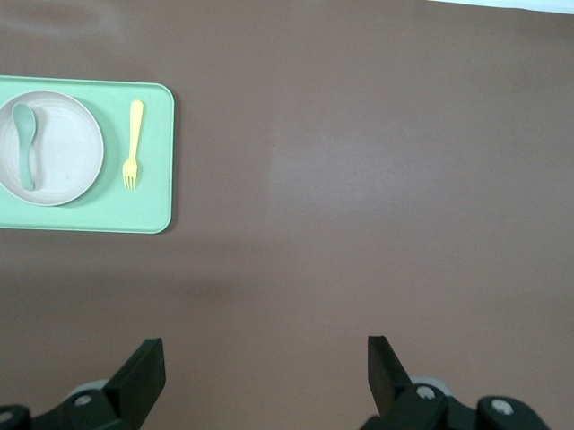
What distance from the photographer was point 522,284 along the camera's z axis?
25.26 inches

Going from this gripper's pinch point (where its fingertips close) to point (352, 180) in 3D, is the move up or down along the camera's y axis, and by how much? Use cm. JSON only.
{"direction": "up", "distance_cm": 12.5}

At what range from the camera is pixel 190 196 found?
24.52 inches

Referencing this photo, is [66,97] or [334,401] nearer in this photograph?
[66,97]

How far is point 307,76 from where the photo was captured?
2.022 feet

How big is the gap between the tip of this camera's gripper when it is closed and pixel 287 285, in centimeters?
47.4

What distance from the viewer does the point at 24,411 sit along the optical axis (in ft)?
0.326

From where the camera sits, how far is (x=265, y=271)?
632 mm

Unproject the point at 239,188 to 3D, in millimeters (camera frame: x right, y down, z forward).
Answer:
(-90, -50, 624)

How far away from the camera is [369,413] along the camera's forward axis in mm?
647

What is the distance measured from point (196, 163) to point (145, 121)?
4.57 inches

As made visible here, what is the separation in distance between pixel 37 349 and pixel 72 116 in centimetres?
43.0

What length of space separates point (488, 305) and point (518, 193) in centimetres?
21.5

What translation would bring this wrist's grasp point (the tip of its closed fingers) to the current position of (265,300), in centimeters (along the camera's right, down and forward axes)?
(-3.3, 9.4, 47.0)

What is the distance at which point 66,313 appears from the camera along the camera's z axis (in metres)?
0.628

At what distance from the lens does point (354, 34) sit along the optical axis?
0.614 metres

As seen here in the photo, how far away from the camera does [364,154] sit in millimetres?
625

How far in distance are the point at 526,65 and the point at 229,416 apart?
842mm

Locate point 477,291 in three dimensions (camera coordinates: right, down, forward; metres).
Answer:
(0.350, 0.140, 0.641)

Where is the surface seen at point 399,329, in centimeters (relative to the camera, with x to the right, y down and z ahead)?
(20.5, 20.9, 64.1)

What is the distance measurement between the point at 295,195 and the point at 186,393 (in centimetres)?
41.9

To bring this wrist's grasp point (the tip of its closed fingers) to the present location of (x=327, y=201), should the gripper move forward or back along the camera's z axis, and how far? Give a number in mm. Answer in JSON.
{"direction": "forward", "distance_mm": 464}

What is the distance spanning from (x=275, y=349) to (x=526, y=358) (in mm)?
474
